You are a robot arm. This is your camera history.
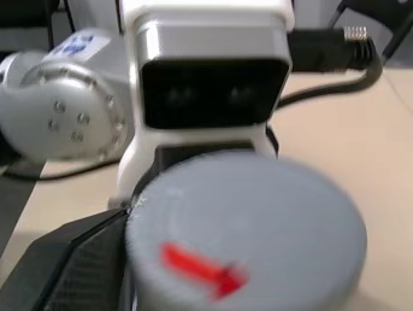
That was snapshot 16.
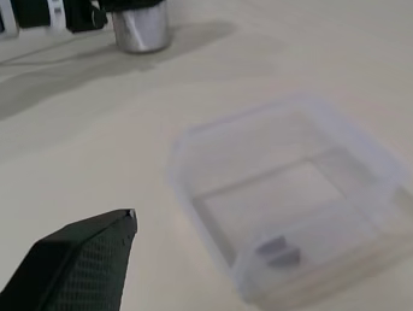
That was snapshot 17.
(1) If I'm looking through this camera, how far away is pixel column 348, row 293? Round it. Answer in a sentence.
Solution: Relative to the camera, pixel column 348, row 293 sits at a depth of 23 centimeters.
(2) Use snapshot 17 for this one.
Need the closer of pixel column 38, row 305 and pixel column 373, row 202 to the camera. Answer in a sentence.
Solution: Weighing pixel column 38, row 305 against pixel column 373, row 202 for camera distance, the nearer is pixel column 38, row 305.
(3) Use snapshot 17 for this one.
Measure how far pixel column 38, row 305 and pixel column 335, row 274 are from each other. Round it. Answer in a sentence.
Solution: Pixel column 38, row 305 and pixel column 335, row 274 are 20 centimeters apart.
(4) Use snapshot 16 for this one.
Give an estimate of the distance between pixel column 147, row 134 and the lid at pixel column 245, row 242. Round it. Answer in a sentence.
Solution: The actual distance between pixel column 147, row 134 and the lid at pixel column 245, row 242 is close to 8 centimeters.
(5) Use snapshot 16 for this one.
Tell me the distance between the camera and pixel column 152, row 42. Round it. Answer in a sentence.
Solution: The camera is separated from pixel column 152, row 42 by 12 centimeters.
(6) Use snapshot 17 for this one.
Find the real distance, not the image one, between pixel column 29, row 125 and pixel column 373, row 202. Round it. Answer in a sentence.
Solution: A straight line from pixel column 29, row 125 to pixel column 373, row 202 would be 28 centimeters long.
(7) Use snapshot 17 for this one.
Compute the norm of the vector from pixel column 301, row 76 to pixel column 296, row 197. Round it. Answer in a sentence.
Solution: Pixel column 296, row 197 lies at a distance from pixel column 301, row 76 of about 15 centimeters.
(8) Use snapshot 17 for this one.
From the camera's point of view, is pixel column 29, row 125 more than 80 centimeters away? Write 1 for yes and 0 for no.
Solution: 0
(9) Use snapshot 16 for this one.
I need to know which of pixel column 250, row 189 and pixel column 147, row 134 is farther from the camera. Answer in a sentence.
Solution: Checking pixel column 250, row 189 against pixel column 147, row 134, the farther from the camera turns out to be pixel column 147, row 134.
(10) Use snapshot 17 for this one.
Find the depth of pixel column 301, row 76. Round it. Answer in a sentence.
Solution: In camera coordinates, pixel column 301, row 76 has a depth of 41 centimeters.
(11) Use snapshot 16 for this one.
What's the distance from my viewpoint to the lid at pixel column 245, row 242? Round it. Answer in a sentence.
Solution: The distance between the camera and the lid at pixel column 245, row 242 comes out to 8 centimeters.
